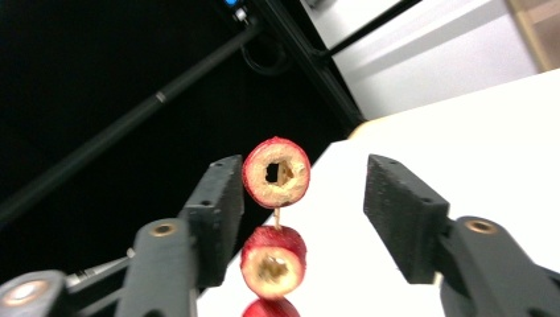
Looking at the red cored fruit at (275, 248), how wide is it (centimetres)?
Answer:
~2.9 centimetres.
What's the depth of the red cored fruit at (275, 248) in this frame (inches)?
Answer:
~5.1 inches.
